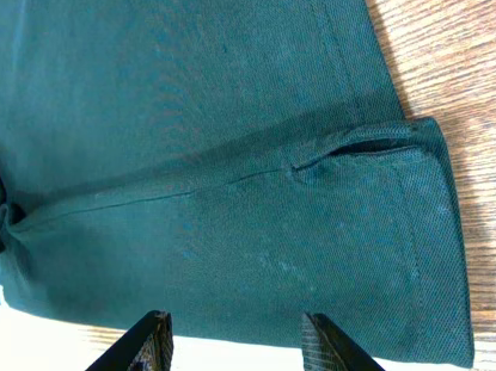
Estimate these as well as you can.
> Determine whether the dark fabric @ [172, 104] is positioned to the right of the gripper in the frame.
no
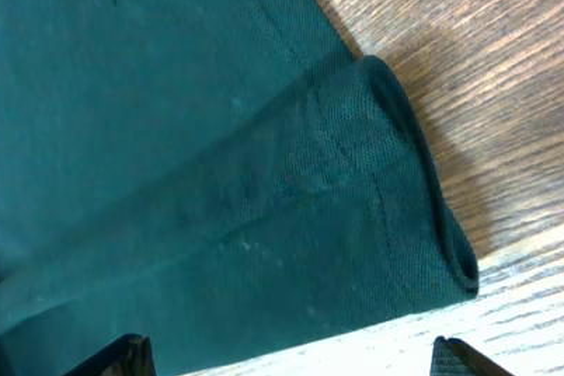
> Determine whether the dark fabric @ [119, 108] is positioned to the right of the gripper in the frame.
no
